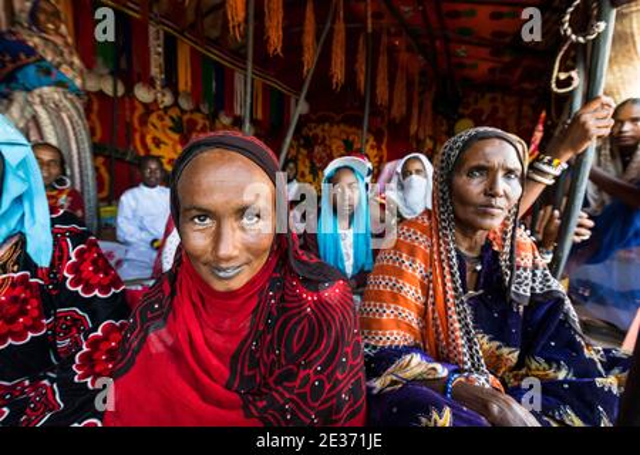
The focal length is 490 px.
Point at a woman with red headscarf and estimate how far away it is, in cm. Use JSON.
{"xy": [238, 309], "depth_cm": 89.0}
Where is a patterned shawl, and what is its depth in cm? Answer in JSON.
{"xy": [437, 282], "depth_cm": 101.4}
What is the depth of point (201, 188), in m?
0.824
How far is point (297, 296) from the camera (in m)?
0.884
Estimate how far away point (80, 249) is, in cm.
111.5
